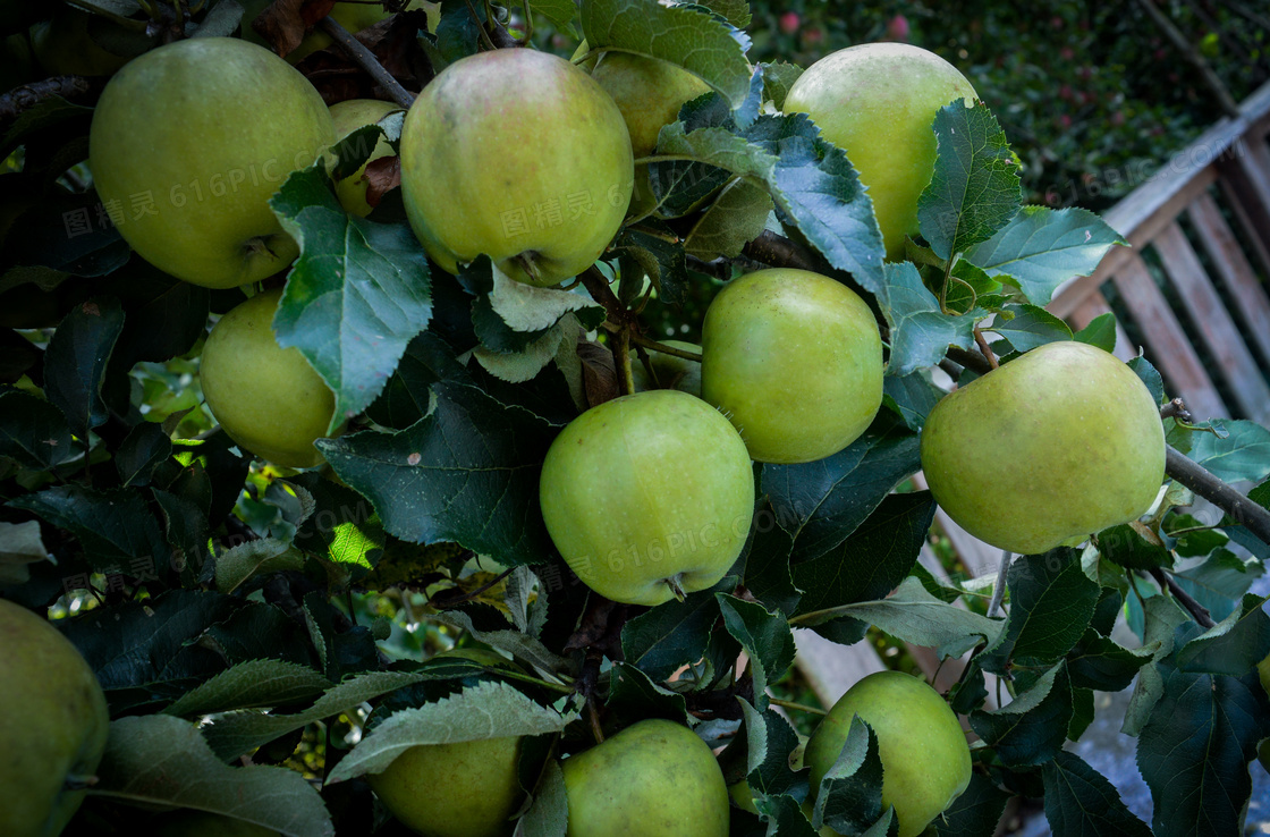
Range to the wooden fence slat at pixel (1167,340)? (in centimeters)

146.2

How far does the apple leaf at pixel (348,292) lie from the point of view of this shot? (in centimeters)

32.4

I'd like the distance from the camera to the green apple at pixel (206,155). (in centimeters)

34.4

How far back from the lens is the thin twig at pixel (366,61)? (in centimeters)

39.8

